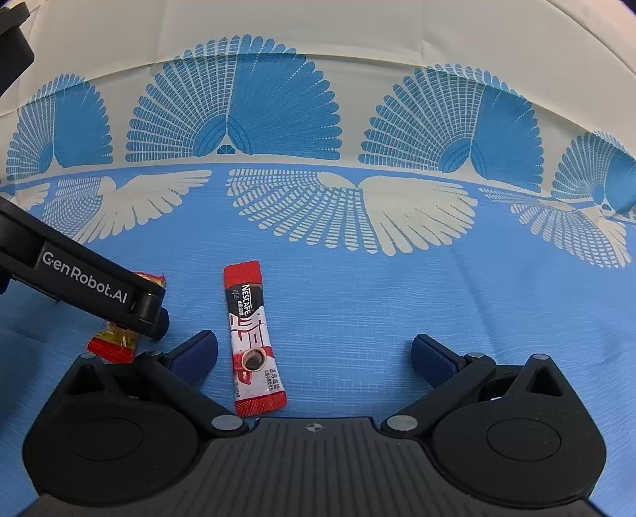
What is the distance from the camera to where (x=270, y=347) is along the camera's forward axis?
14.1 centimetres

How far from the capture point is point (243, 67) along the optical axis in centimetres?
27.7

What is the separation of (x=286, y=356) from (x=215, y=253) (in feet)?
0.342

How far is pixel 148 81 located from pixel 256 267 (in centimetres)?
29.6

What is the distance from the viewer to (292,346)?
0.146m

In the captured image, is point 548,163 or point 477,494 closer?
point 477,494

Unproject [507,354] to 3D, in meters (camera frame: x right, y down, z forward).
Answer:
(0.109, 0.050, 0.138)

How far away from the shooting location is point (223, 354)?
14.0 cm

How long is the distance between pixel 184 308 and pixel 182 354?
2.71 inches

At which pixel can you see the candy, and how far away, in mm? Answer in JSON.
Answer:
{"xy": [113, 344], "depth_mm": 134}

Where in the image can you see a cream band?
[318,60]

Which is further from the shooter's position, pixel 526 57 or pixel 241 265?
pixel 526 57

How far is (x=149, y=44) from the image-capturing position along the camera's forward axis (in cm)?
25.0

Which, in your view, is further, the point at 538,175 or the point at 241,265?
the point at 538,175

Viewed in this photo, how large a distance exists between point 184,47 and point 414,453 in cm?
40.5

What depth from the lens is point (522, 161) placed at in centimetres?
31.5

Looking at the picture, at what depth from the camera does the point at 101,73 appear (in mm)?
257

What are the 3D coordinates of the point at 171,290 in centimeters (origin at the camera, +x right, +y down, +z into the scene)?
(-9.2, 1.6, 17.5)

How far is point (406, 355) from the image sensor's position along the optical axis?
0.467 feet
